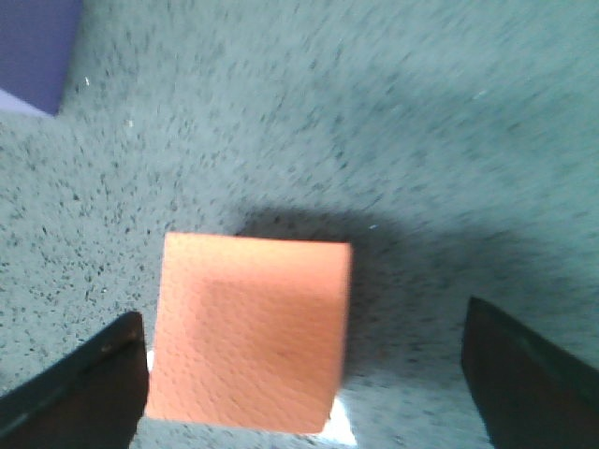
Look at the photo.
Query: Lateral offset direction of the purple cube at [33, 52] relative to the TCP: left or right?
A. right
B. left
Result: B.
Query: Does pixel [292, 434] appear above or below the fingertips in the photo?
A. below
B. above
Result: A.
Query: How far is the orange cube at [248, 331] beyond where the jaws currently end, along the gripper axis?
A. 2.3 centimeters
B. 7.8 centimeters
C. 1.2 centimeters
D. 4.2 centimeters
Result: A.
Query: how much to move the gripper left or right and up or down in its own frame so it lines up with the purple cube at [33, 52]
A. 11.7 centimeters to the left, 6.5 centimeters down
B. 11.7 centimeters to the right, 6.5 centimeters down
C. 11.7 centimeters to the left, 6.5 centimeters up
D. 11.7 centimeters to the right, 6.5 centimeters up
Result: C.
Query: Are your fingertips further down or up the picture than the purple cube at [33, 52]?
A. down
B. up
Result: A.
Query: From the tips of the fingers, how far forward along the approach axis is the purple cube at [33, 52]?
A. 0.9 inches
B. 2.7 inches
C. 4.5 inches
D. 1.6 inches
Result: C.
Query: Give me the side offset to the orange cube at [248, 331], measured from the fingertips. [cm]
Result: 1.8 centimeters to the left
